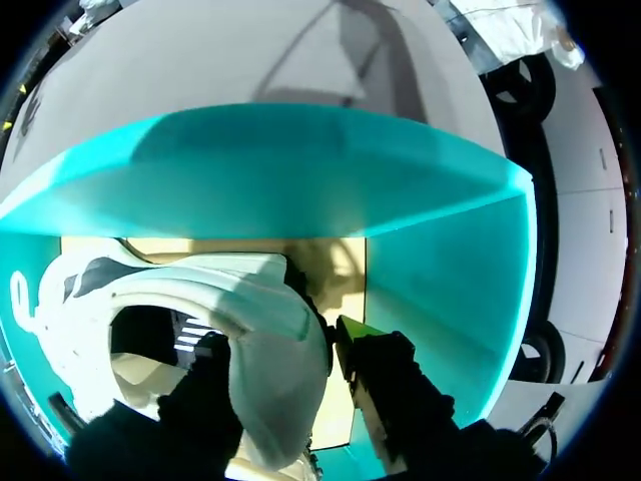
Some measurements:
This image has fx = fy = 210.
[request] If you measured from the camera, would pixel (333, 72) or pixel (478, 222) be closer?
[reply] pixel (478, 222)
[request] ok so pixel (345, 235) and pixel (440, 100), which one is further away from the camera in this shot
[reply] pixel (440, 100)
[request] Which is nearer to the camera, would you say: pixel (462, 312) or pixel (473, 133)?
[reply] pixel (462, 312)
[request] Checking: how far is pixel (313, 232) from my camera right now? No need to be exact.
[reply] 139 millimeters
